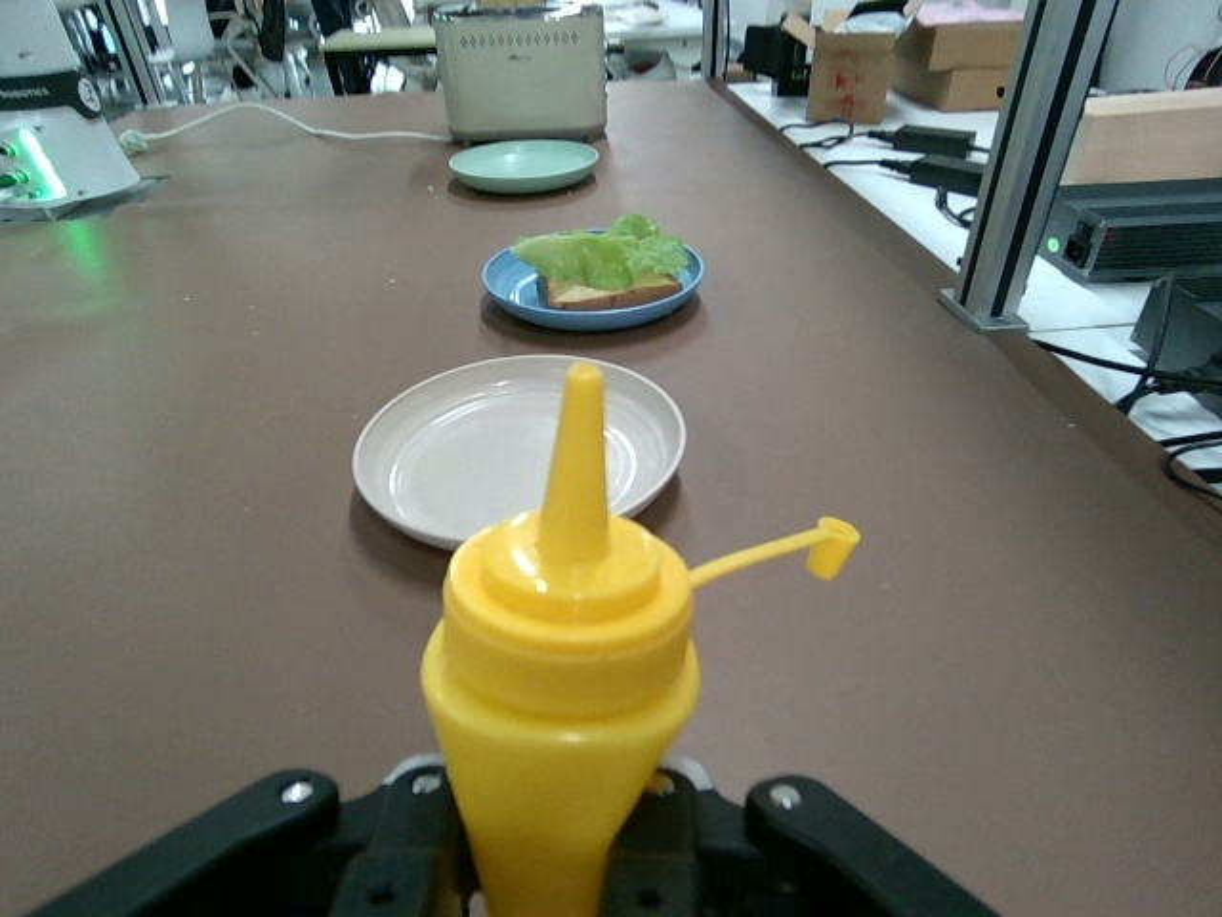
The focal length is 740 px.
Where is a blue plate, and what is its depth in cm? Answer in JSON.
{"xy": [510, 277], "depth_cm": 67.5}
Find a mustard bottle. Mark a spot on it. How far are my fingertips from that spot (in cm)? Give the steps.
Where the fingertips would meet: at (567, 731), depth: about 16.4 cm
Mustard bottle: at (558, 669), depth: about 9.7 cm
Ahead = object depth - fingertip depth = 9.7 - 16.4 = -6.7 cm
Right of the fingertips: about 0.3 cm
Down from the fingertips: about -3.2 cm
Total distance = sqrt(ahead^2 + right^2 + down^2) = sqrt((-6.7)^2 + 0.3^2 + (-3.2)^2) = 7.4 cm
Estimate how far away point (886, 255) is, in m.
0.744
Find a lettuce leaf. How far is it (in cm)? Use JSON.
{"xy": [608, 258], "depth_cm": 63.7}
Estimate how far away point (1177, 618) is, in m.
0.353
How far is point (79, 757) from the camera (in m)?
0.306
